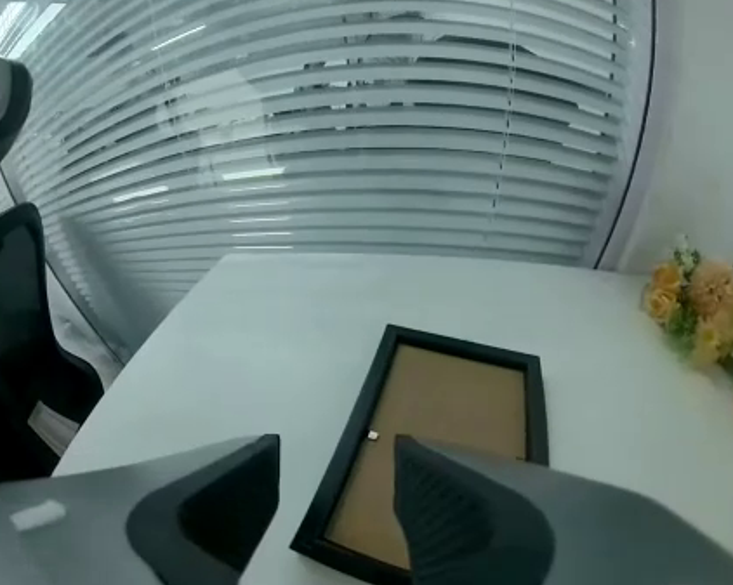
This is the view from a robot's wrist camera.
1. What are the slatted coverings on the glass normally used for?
They are used to control light and give privacy.
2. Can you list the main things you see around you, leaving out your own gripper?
White table, dark frame, flowers, window blinds, black chair
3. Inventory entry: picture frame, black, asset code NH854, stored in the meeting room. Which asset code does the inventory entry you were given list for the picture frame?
The asset code listed is NH854.
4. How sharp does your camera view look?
Somewhat soft and slightly blurry
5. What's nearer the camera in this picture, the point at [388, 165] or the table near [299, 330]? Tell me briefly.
I'd say the table near [299, 330].
